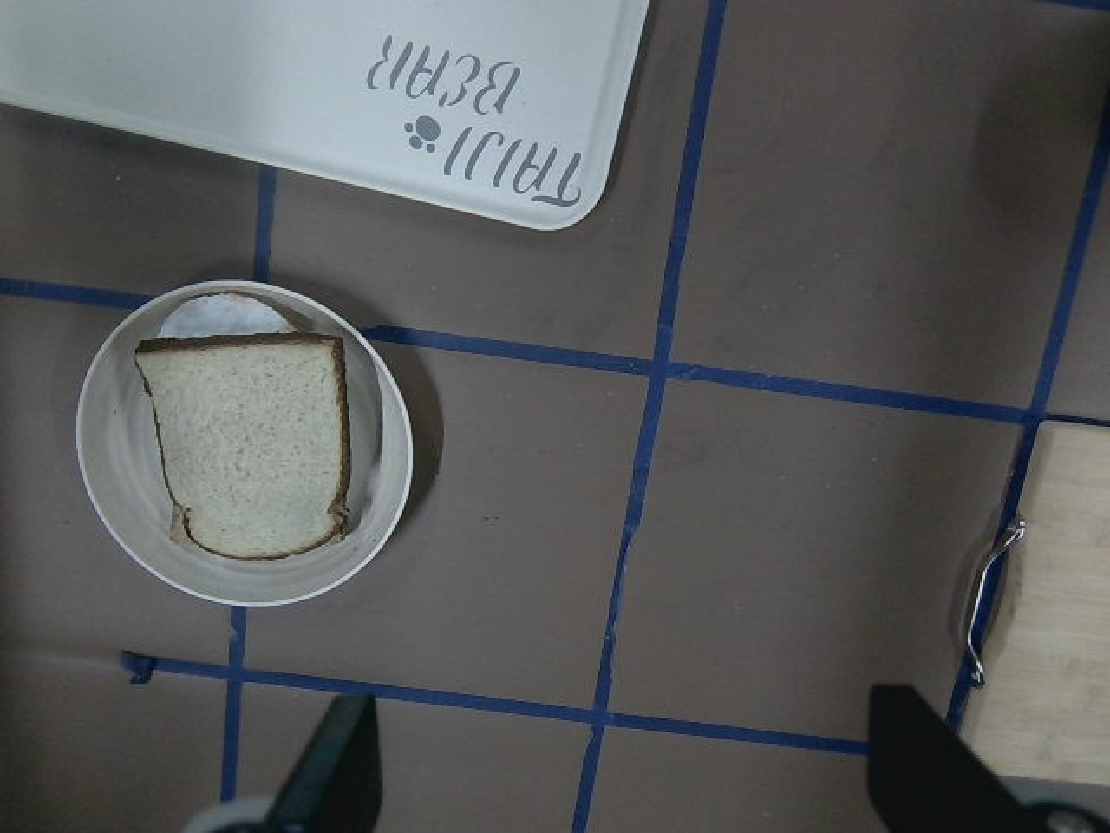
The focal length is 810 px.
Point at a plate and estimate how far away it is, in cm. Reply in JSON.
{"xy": [117, 443], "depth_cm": 49.5}
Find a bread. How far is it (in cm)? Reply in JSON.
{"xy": [252, 426], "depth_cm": 47.6}
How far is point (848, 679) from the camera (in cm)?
53.7
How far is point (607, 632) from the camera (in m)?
0.531
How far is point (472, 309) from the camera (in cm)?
48.9
